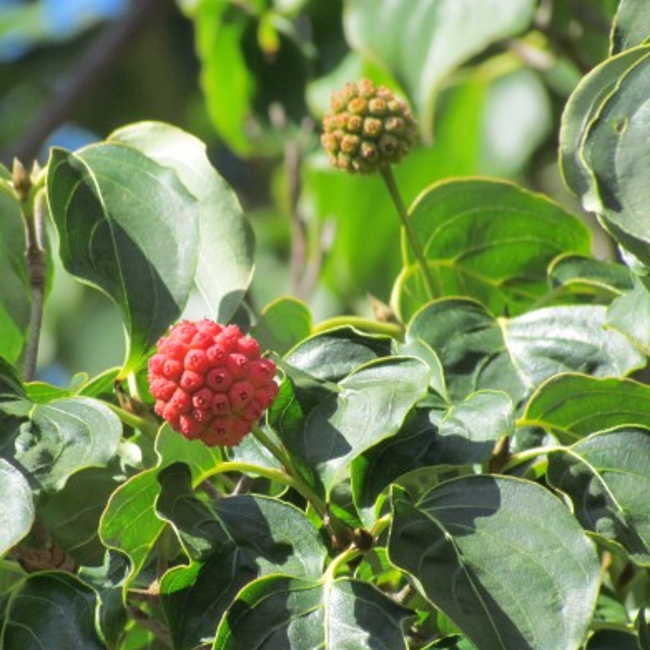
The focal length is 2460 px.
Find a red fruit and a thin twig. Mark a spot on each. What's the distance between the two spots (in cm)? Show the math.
Red fruit: at (211, 381), depth ≈ 44.4 cm
Thin twig: at (35, 281), depth ≈ 51.9 cm
Offset in the image plane ≈ 4.3 cm
Depth offset = 51.9 - 44.4 = 7.5 cm
Total distance = sqrt(offset in the image plane^2 + depth offset^2) = sqrt(4.3^2 + 7.5^2) = 8.6 cm
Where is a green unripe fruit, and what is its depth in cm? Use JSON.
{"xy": [368, 128], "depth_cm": 55.3}
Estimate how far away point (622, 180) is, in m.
0.460
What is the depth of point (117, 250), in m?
0.486
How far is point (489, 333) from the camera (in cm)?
51.1
